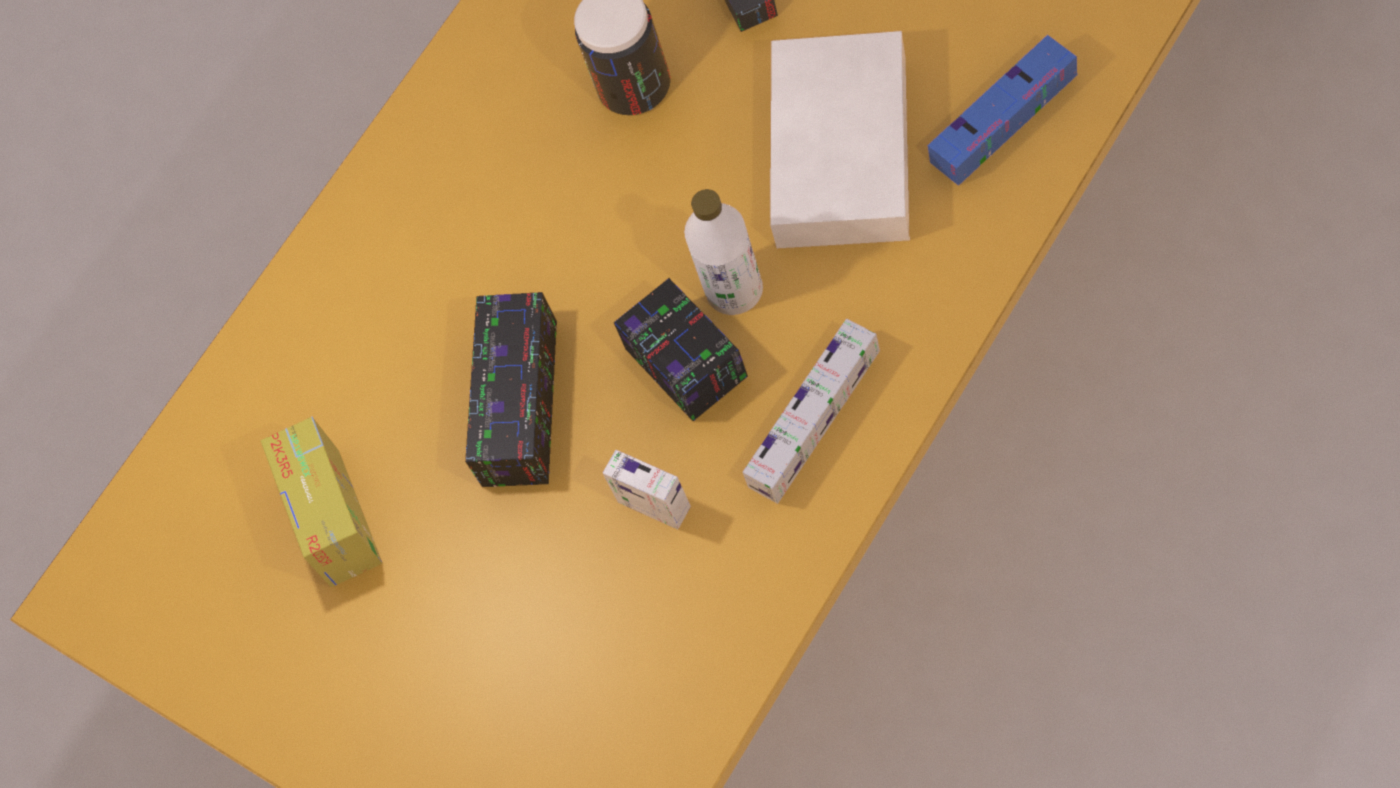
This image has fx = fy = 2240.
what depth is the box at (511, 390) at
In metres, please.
Depth: 2.36 metres.
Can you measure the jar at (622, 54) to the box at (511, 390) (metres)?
About 0.39 metres.
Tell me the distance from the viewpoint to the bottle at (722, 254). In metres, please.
Roughly 2.31 metres.
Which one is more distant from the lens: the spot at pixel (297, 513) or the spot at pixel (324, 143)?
I think the spot at pixel (324, 143).
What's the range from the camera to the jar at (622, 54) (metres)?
Roughly 2.45 metres.
